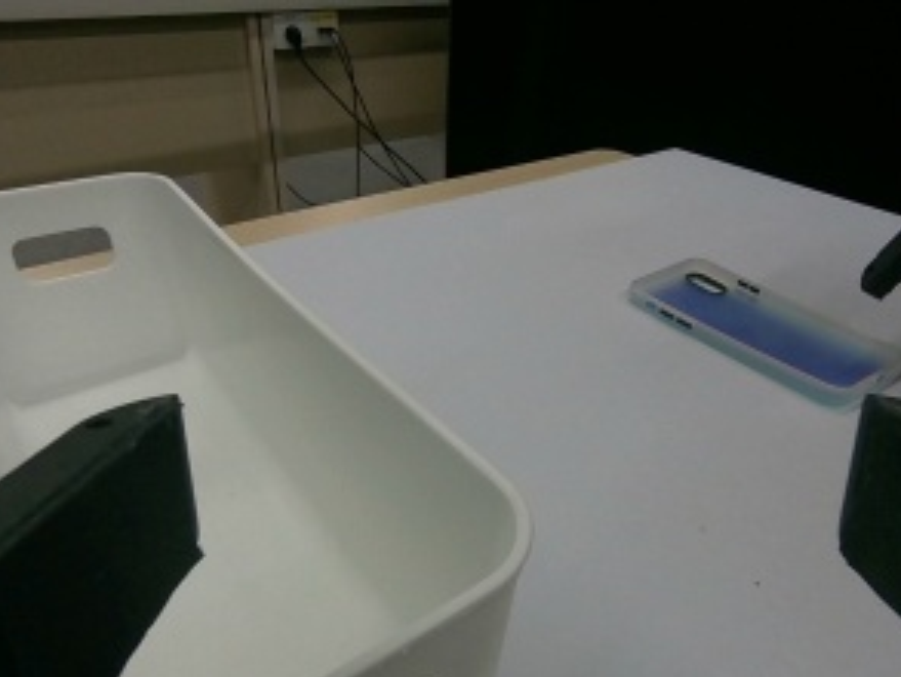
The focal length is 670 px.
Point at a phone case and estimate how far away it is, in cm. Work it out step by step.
Pixel: (788, 343)
Opposite edges: (645, 277), (885, 387)
Apparent size = √((885 - 645)² + (387 - 277)²) = 264 px
Real size ≈ 15.5 cm
Depth = focal length × real size / apparent size = 670 × 15.5 / 264 = 39.3 cm
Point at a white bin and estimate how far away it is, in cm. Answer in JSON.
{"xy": [327, 635], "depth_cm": 21.9}
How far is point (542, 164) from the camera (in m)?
0.726
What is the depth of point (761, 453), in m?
0.309
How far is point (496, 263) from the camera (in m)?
0.469
